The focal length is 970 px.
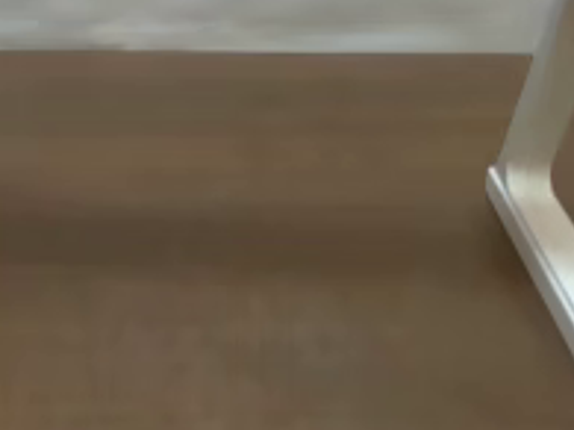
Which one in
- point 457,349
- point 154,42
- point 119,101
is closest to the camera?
point 457,349

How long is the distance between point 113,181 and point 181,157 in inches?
1.69

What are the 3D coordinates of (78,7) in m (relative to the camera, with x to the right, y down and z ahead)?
(-0.133, -0.132, 0.597)

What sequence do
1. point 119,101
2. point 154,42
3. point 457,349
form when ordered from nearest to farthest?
point 457,349 → point 119,101 → point 154,42

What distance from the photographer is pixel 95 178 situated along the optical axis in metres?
0.480

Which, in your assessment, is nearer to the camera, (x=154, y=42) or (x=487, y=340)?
(x=487, y=340)

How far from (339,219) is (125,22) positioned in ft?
0.737

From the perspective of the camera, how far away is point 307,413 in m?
0.358

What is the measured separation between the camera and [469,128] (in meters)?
0.563

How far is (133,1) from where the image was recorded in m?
0.600

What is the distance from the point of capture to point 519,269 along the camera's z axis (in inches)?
17.68

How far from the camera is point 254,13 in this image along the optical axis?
2.021 ft

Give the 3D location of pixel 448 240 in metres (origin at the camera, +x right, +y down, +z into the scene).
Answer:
(0.072, 0.011, 0.464)

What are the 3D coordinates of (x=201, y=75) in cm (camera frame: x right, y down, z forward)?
(-5.4, -8.7, 59.6)

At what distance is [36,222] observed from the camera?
44.2 cm

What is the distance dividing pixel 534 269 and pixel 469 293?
3.1cm

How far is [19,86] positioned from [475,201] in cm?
26.8

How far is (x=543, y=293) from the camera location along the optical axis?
429 millimetres

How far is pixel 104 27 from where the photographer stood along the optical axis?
0.606 metres

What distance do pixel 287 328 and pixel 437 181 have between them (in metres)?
0.148

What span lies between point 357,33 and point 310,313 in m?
0.278

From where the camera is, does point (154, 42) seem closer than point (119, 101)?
No

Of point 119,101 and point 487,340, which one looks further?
point 119,101
